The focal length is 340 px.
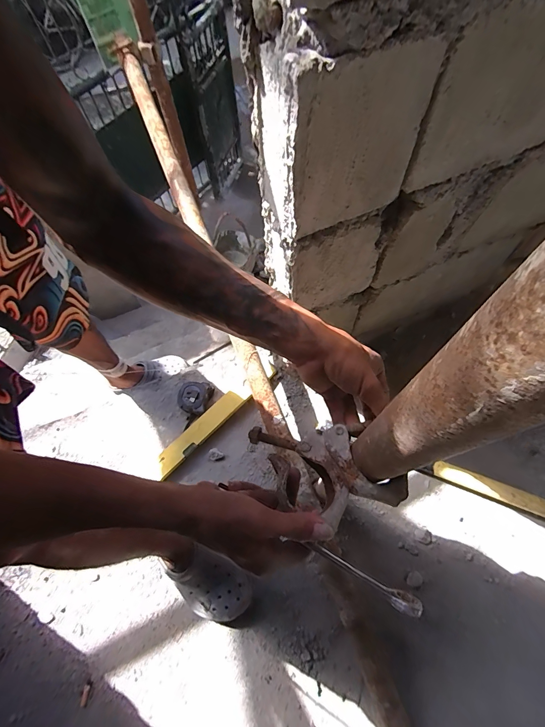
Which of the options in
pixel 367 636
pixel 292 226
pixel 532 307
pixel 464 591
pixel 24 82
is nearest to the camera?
pixel 532 307

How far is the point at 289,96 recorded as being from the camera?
0.320 metres

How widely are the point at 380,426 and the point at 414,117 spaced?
35.5 cm

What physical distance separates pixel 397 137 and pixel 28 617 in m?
1.076

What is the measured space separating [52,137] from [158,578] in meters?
0.804

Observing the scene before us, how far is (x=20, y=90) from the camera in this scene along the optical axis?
20.9 cm

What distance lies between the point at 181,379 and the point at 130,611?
0.528 metres

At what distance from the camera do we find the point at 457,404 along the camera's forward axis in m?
0.142

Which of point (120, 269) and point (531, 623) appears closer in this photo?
point (120, 269)

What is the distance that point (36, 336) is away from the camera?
0.550 metres

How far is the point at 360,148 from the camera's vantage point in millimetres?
381

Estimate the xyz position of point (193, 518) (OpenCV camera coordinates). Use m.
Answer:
(-0.069, 0.136, 0.294)

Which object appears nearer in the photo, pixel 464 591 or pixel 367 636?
pixel 367 636

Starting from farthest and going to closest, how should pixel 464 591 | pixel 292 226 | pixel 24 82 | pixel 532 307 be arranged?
pixel 464 591 → pixel 292 226 → pixel 24 82 → pixel 532 307

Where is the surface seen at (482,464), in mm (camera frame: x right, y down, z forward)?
(534, 258, 857)

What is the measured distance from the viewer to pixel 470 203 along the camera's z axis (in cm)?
55.1

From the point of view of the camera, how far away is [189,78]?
1.887 meters

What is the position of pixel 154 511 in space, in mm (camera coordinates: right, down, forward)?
(-103, 129, 294)

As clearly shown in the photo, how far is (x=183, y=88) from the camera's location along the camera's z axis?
1949 millimetres

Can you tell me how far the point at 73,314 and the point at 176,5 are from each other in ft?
6.404

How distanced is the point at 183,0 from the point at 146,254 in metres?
2.222

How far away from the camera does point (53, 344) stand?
61.6cm

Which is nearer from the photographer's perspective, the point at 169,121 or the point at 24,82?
the point at 24,82
